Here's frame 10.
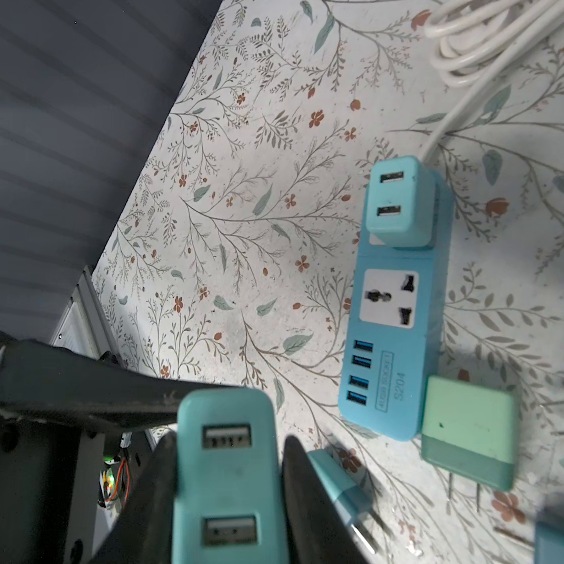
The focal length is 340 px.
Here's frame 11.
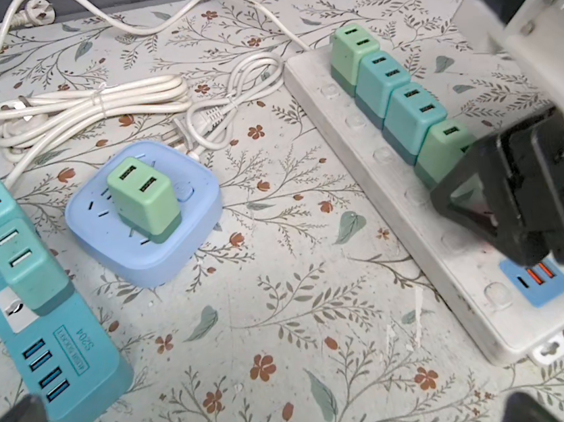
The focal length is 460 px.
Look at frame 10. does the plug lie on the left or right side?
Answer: right
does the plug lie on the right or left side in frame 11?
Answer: left
